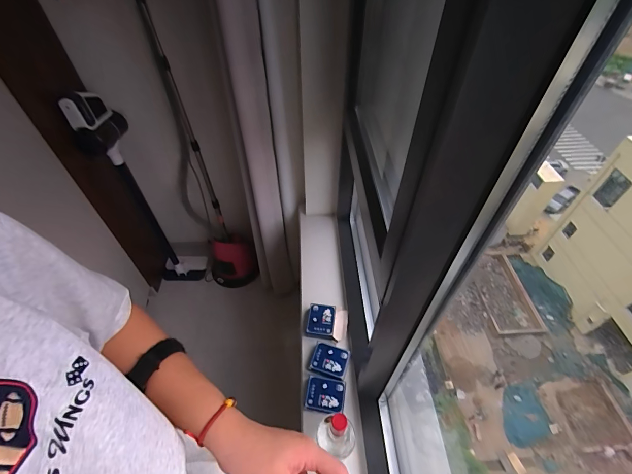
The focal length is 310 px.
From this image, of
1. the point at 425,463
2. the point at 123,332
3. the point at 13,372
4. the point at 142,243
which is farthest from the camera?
the point at 142,243

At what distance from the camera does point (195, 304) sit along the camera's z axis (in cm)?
175.4

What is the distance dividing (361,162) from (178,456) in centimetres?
102.3

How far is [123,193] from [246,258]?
65.5 cm

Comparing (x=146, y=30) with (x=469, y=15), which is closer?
(x=469, y=15)

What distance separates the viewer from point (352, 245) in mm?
1299

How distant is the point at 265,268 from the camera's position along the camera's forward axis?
1.71 m

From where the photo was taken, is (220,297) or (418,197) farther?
(220,297)

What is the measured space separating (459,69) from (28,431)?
0.39 meters

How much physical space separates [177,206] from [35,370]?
4.884 feet

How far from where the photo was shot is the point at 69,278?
275mm

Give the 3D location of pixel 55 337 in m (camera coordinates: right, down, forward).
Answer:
(-0.180, 0.069, 0.216)

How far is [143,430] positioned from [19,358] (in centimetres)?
12.6

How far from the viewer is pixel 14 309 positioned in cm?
19.7

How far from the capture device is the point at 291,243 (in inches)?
62.46

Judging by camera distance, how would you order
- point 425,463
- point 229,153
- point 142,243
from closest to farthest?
point 425,463 < point 229,153 < point 142,243

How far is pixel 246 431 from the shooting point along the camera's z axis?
0.33 meters

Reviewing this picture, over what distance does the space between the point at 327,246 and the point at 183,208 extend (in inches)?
30.55

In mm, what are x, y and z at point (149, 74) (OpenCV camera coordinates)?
(-561, -547, 1056)

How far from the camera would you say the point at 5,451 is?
17.4 cm

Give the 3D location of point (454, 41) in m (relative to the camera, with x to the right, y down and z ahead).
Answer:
(0.111, -0.157, 0.253)

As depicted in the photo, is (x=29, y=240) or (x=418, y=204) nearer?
(x=29, y=240)

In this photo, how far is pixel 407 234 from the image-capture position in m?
0.42
